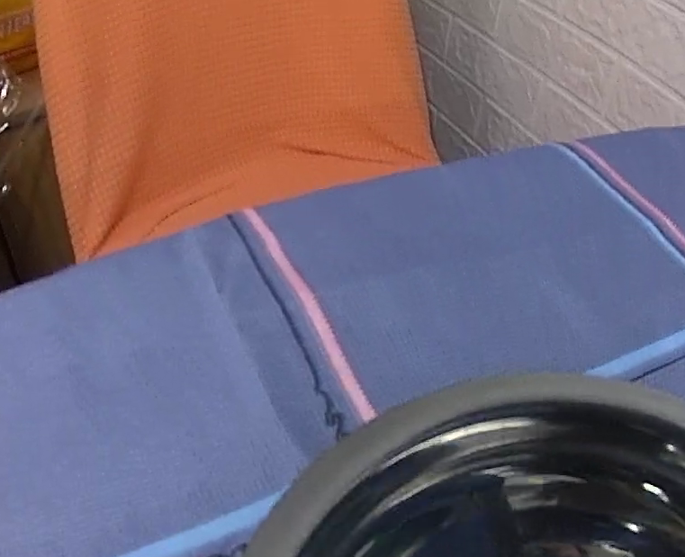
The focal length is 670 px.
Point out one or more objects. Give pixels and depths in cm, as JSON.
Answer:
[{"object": "steel bowl", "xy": [565, 396], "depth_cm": 13.2}]

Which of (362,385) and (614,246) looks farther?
(614,246)

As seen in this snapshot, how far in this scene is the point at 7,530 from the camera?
0.156m

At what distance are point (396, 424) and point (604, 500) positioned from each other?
0.055m

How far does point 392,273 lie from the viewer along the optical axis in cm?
23.1

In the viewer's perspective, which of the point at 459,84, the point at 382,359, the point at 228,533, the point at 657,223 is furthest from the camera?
the point at 459,84

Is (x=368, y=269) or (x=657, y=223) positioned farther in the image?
(x=657, y=223)

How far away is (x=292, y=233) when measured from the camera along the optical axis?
0.801 ft

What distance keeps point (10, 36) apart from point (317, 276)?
0.800m

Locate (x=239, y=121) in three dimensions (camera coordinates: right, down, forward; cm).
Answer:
(-10.3, -15.8, 65.4)

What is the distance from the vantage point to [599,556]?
0.458 feet

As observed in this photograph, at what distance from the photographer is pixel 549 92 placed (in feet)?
2.294

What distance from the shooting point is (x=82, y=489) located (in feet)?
0.545

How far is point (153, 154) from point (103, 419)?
48.5 centimetres

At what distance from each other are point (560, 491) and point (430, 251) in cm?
11.6

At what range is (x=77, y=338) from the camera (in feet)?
0.675

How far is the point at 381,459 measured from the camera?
0.401 feet

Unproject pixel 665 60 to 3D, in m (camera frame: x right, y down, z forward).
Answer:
(0.283, -0.211, 0.539)
